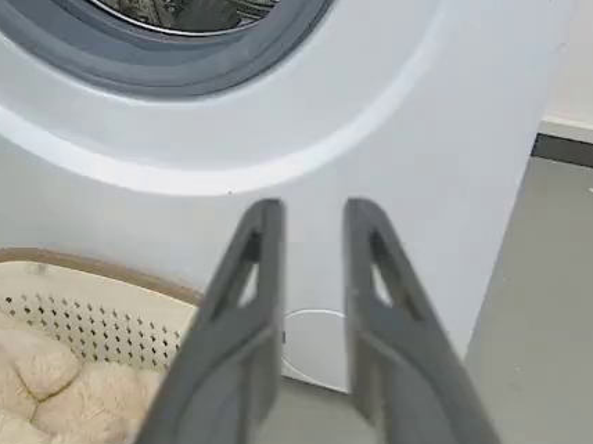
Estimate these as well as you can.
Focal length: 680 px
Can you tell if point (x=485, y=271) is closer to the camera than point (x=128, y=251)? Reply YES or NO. YES
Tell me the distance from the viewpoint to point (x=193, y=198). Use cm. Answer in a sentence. I'd say 55.4 centimetres.
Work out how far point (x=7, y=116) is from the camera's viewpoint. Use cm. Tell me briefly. Approximately 57.7 centimetres.
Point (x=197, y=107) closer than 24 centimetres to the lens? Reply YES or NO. NO
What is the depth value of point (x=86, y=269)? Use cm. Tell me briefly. 61.7 centimetres, roughly.
